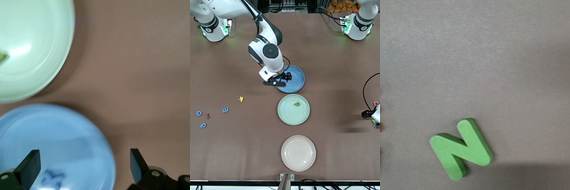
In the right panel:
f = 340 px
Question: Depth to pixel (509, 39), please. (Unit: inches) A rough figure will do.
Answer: 8

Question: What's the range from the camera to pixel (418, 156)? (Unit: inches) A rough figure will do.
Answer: 9

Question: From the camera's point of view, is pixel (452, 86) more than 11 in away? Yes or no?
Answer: No.

